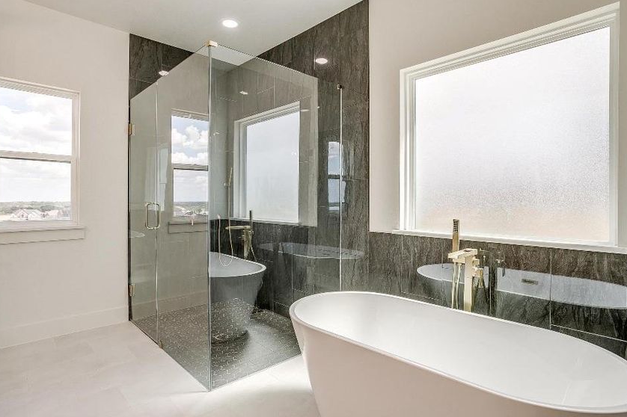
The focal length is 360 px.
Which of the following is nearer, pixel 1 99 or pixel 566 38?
pixel 566 38

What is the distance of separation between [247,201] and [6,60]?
2253 mm

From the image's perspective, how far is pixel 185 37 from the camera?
347 centimetres

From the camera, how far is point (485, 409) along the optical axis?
1179mm

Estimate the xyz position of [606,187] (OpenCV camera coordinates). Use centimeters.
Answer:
(149, -10, 181)

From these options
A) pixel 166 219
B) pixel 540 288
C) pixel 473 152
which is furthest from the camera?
pixel 166 219

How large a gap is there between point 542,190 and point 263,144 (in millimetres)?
1709

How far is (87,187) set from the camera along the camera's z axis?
10.5ft

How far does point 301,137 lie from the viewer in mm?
2580

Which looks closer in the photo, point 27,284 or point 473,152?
point 473,152

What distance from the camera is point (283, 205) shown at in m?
2.53

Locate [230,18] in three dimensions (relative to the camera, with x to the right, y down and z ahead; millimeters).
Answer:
(-707, -1616, 3070)

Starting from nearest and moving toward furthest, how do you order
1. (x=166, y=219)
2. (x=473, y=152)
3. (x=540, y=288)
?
1. (x=540, y=288)
2. (x=473, y=152)
3. (x=166, y=219)

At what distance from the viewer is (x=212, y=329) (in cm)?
226

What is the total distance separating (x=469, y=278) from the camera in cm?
207

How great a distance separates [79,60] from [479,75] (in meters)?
3.24

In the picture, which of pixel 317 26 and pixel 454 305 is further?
pixel 317 26

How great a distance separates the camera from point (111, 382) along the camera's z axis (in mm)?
2298

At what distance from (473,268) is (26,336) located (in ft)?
11.2

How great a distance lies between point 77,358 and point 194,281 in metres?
1.13

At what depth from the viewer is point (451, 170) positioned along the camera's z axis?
7.95 ft

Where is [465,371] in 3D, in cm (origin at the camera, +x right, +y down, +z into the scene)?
(80, 86, 188)

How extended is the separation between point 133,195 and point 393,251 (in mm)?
2429
